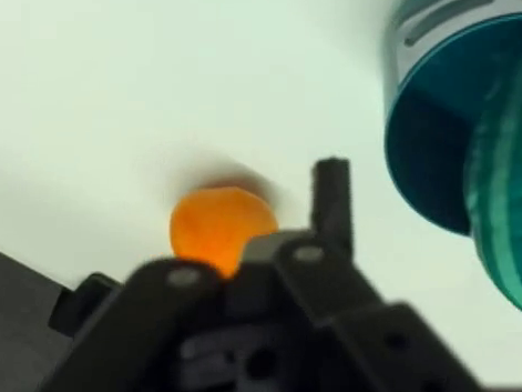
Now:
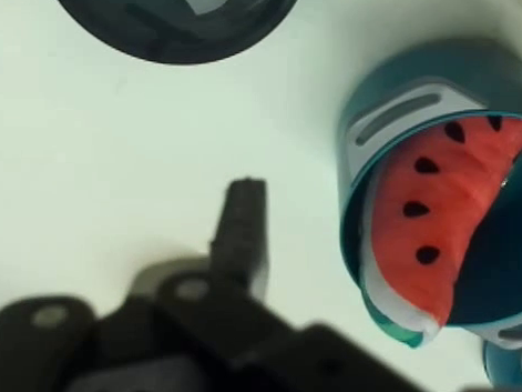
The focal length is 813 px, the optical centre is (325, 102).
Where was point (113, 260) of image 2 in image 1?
[155, 172]
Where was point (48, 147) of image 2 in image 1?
[94, 48]
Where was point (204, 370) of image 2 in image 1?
on the gripper
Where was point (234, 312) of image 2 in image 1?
on the gripper
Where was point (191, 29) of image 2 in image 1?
out of view
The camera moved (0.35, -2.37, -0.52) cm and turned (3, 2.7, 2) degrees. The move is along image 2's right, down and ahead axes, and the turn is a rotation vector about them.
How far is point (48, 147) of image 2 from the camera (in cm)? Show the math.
Match in image 1: (94, 48)
Lens distortion: small
Corrected for the turn = (94, 48) rotated by (-3, -2.7, -2) degrees = (51, 99)
Parallax in y = 99 - 147 = -48 px
Pixels from centre = 99 - 102 = -3 px
Depth = (focal length * move down - pixels from centre * move ahead) / parallax = (813 * (-2.37) - (-3) * (-0.52)) / (-48) = (-1926.81 - 1.56) / (-48) = -1928.37 / (-48) = 40.2 cm
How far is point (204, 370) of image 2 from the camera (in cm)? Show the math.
Match in image 1: it moves with the camera, so can't triangulate
Estimated depth ≈ 10.5 cm
